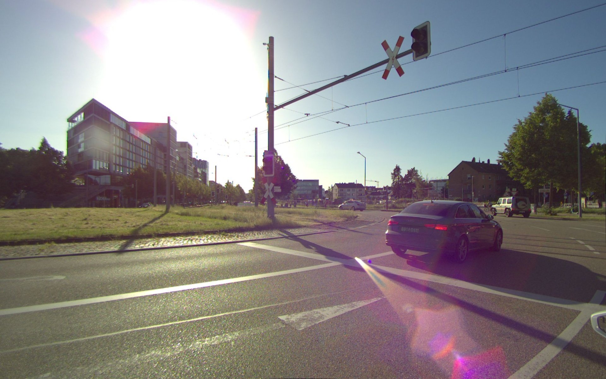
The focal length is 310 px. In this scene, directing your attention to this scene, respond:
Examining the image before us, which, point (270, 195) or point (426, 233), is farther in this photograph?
point (270, 195)

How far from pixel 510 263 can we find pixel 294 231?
6.96 meters

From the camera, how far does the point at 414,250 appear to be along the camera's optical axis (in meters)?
6.67

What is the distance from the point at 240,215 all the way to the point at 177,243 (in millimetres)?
7125

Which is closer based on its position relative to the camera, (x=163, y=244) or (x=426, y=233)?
(x=426, y=233)

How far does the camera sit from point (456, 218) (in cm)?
724

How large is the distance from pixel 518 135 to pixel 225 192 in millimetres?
59379

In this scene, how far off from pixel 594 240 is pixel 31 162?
73.5 meters

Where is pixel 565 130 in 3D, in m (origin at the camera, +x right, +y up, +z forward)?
(25.05, 5.67, 29.93)

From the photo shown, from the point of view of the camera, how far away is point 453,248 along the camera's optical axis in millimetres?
7055

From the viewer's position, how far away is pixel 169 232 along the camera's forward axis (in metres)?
10.8

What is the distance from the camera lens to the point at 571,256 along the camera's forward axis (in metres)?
7.72

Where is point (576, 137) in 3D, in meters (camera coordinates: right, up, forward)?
(27.43, 5.31, 31.44)

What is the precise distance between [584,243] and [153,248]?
13.1m

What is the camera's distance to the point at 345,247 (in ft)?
28.7

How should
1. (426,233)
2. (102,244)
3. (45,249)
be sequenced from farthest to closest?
1. (102,244)
2. (45,249)
3. (426,233)

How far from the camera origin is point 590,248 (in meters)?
9.08

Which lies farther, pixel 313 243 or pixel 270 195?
pixel 270 195

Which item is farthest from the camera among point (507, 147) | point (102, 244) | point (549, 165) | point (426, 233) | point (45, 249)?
point (507, 147)

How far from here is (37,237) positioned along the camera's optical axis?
29.7 feet

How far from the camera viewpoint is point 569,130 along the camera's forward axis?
31328mm

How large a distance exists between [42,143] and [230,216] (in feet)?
198

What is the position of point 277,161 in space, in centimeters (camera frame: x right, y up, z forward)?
(-695, 746, 7896)
